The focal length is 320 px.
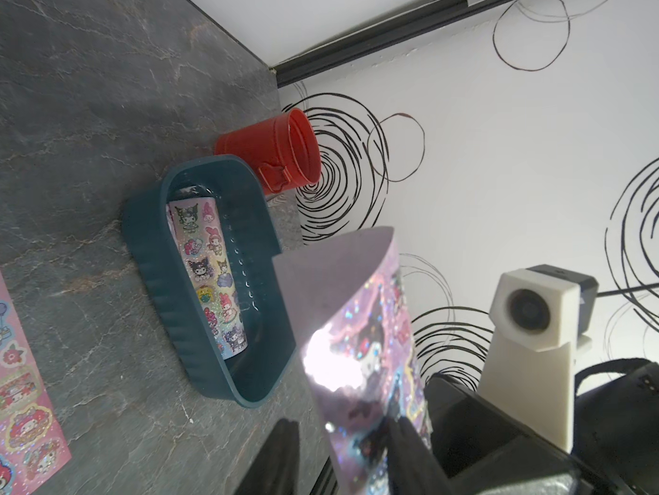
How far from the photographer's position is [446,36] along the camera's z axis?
22.95 inches

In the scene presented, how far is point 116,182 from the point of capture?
301 millimetres

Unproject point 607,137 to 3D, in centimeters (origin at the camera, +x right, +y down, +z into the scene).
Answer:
(45.9, -17.0, 50.7)

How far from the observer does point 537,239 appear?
0.553 m

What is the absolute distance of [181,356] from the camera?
1.057 feet

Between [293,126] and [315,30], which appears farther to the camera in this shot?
[315,30]

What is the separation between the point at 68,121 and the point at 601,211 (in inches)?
28.27

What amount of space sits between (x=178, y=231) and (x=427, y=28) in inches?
21.44

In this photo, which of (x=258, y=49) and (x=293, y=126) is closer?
(x=293, y=126)

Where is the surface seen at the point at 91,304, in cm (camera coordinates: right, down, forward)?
(-19.2, 4.3, 26.5)

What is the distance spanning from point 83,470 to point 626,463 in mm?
361

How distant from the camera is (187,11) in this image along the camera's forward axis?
0.428 metres

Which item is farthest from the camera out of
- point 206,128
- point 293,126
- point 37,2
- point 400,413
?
point 293,126

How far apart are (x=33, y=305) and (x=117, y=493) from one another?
15.4 centimetres

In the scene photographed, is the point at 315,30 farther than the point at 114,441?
Yes

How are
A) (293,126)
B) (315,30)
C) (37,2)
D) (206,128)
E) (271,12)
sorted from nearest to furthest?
(37,2) → (206,128) → (293,126) → (271,12) → (315,30)

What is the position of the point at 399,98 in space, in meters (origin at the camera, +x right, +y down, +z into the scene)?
(0.138, -0.273, 0.622)

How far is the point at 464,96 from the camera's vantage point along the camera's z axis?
1.901 feet

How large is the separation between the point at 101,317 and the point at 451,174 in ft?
1.847

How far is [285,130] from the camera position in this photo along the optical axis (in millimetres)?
393

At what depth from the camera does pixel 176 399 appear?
0.324m

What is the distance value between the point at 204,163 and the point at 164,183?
5.9 centimetres

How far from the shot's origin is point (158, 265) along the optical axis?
0.282m
